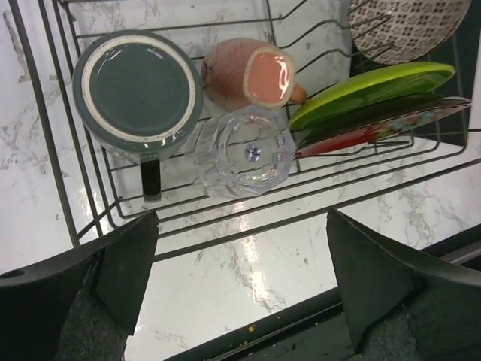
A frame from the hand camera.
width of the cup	3.2 inches
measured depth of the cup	7.6 inches
